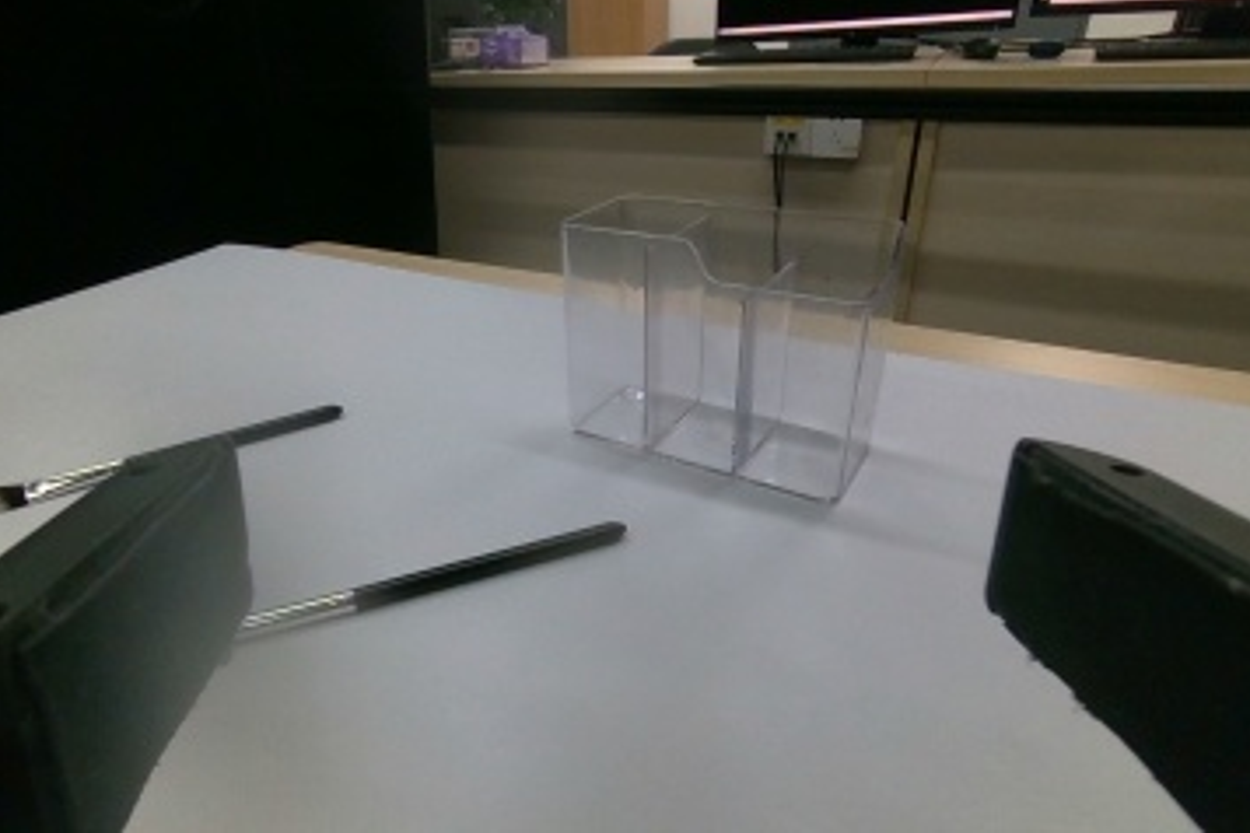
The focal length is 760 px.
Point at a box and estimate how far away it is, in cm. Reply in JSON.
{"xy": [726, 299], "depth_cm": 28.8}
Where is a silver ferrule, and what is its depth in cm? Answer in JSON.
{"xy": [334, 603], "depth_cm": 25.9}
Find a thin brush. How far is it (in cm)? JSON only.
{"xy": [12, 495], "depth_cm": 32.9}
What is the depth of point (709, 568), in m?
0.271
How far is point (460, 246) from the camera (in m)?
1.915
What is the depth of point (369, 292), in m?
0.565
